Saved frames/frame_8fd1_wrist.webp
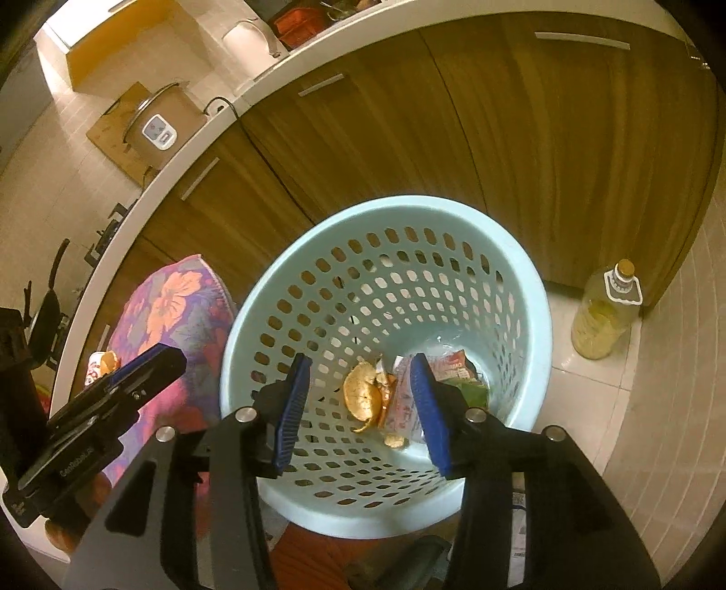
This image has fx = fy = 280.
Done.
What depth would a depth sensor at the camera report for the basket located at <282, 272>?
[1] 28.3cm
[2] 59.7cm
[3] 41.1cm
[1]
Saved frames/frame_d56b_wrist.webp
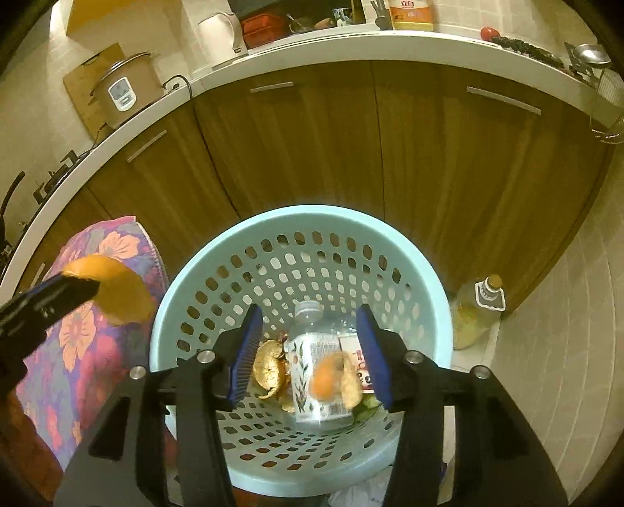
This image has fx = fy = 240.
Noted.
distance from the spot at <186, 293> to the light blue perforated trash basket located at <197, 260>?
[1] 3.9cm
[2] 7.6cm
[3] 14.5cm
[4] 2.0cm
[1]
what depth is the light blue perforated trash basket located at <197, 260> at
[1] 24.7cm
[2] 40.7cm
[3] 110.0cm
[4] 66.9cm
[1]
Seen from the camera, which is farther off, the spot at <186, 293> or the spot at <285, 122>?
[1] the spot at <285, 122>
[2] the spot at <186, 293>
[1]
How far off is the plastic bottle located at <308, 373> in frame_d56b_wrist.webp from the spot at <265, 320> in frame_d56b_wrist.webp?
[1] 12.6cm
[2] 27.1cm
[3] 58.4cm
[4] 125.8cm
[1]
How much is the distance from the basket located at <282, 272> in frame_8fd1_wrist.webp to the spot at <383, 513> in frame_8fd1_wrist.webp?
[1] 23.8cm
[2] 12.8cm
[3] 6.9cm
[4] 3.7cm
[1]
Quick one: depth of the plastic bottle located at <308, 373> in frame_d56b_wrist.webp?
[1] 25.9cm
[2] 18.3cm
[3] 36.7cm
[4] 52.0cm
[1]
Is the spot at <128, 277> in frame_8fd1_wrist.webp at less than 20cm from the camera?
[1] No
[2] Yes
[1]
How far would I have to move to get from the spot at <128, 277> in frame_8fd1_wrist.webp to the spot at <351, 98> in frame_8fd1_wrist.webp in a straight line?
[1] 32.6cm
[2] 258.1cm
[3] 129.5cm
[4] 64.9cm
[4]
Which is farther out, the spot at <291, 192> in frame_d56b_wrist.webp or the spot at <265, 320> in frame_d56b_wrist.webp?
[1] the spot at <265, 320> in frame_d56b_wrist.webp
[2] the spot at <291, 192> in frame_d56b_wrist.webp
[2]
